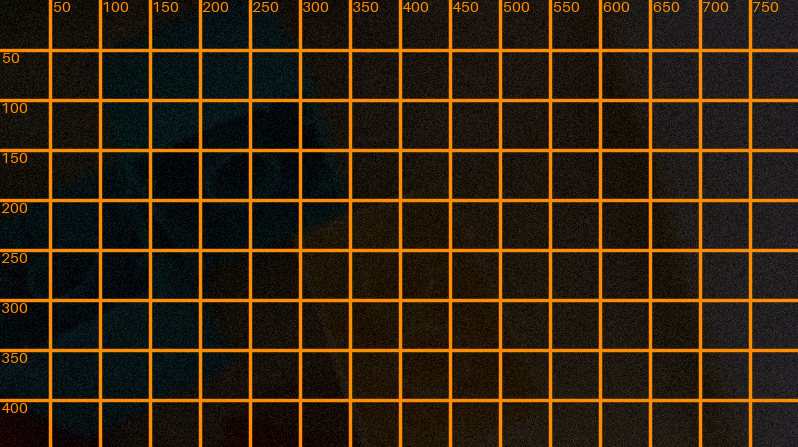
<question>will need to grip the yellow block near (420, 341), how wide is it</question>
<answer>about 32 mm</answer>
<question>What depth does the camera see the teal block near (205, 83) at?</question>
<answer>about 111 mm</answer>
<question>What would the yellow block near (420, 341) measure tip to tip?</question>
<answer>about 48 mm</answer>
